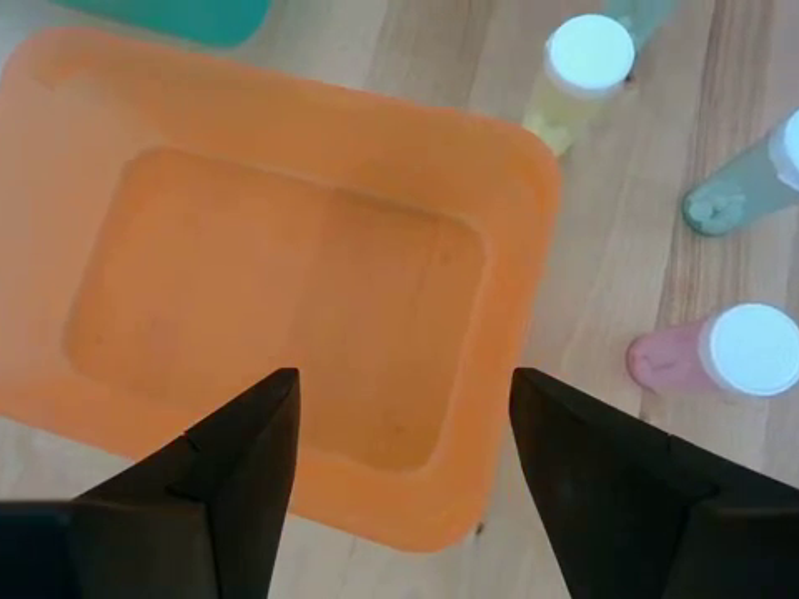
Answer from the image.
Query: If the gripper moved sideways into the pink bottle at (734, 351), which side of the gripper, right or left, would trail behind the contact, as the camera sees it?
A. left
B. right
Result: A
Query: Which way should the gripper drift, right or left, to bump into the orange bin at (227, 222)?
A. left
B. right
Result: A
